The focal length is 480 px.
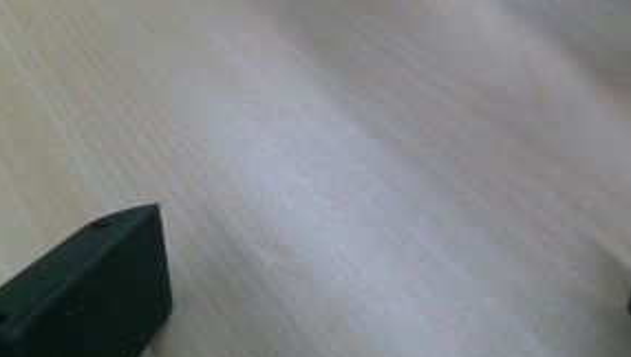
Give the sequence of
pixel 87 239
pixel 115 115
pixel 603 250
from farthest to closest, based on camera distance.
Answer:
pixel 115 115 > pixel 603 250 > pixel 87 239

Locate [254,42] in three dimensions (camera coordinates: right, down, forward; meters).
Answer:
(-0.019, -0.044, 0.158)

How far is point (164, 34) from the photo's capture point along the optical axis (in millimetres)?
162

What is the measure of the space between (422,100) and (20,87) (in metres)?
0.122

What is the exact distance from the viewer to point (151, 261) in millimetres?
87

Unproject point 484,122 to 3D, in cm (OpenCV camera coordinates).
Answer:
(4.9, -1.6, 13.6)

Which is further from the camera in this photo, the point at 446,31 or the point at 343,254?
the point at 446,31

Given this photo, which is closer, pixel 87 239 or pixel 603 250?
pixel 87 239

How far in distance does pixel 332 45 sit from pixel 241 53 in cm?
2.9

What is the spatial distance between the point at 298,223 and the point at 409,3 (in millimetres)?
88

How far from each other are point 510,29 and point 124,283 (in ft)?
0.448

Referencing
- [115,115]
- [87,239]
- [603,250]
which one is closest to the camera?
[87,239]

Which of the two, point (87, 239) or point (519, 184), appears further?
point (519, 184)

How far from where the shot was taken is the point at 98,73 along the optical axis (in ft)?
0.510

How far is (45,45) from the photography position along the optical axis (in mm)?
162

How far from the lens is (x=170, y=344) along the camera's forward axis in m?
0.108

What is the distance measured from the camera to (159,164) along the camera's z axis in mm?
137

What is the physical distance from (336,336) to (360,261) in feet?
0.063

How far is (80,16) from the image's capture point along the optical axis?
0.167 meters

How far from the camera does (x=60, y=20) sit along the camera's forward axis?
16.7 cm

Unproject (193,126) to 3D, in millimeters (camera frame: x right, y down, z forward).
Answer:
(-35, -15, 143)

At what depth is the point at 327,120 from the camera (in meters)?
0.141
